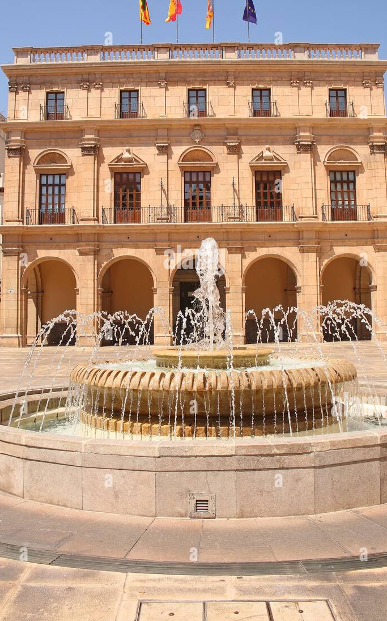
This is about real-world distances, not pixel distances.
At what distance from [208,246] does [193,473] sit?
17.9 metres

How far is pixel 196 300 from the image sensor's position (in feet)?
90.3

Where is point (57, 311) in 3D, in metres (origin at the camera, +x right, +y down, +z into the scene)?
(-7.65, 0.07, 28.69)

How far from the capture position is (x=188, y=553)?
3.70 m

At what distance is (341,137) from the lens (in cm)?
2572

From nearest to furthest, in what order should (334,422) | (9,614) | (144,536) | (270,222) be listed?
(9,614), (144,536), (334,422), (270,222)

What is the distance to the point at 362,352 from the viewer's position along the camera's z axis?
21.6 metres

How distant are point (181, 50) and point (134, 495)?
85.4 feet

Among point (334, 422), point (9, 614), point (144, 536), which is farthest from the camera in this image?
point (334, 422)

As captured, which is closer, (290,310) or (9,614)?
(9,614)

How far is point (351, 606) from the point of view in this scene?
302cm

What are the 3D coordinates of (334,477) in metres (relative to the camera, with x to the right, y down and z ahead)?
(1.22, 1.43, 4.46)

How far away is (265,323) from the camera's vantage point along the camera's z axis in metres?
28.6

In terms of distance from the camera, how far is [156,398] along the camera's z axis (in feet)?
18.7

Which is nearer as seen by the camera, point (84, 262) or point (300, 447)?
point (300, 447)

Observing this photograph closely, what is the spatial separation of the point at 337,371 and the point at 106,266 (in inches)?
801

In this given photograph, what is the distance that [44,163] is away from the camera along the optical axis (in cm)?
2566

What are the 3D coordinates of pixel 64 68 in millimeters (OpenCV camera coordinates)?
(-6530, -12240, 25197)

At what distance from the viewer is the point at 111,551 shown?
376 centimetres

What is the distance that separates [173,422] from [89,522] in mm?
1679

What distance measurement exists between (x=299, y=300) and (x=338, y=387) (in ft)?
63.7

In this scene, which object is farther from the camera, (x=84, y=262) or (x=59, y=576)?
(x=84, y=262)

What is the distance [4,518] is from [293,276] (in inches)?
988
